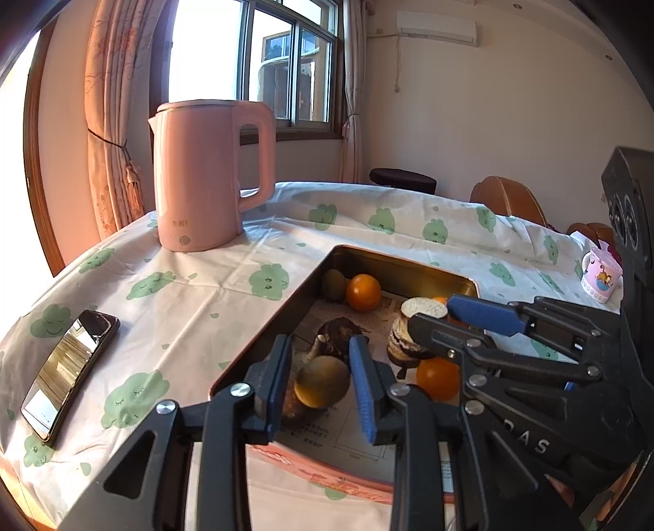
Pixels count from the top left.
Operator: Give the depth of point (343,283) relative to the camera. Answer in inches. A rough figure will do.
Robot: Point (343,283) sits about 9in away.
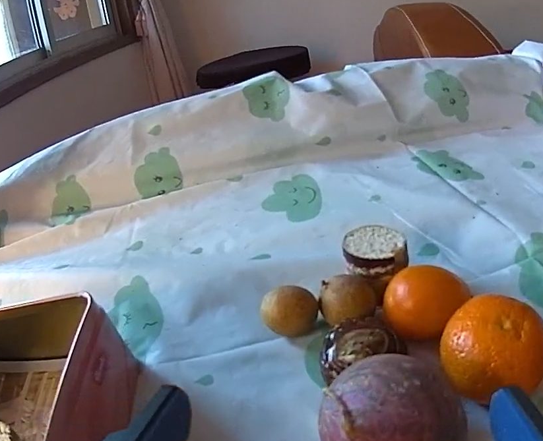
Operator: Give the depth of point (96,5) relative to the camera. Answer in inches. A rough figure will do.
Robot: Point (96,5) sits about 73in away.
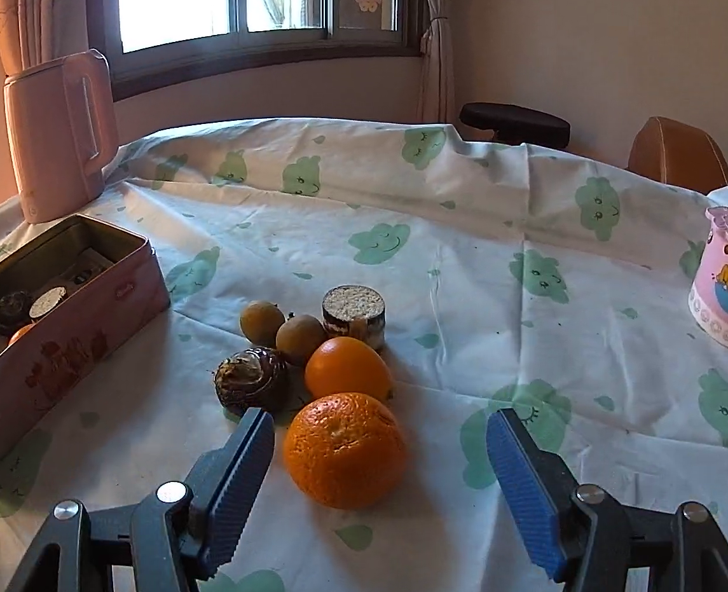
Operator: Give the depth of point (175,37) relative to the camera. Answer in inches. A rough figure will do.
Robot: Point (175,37) sits about 42in away.
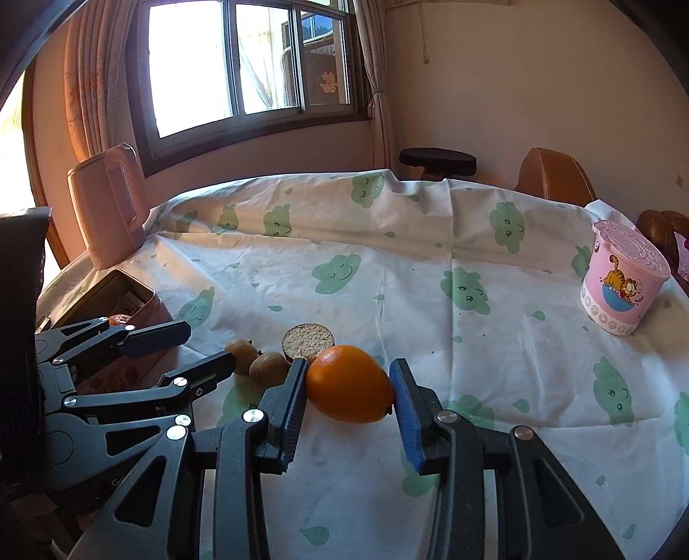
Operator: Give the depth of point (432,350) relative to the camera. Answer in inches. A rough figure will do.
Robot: Point (432,350) sits about 7in away.
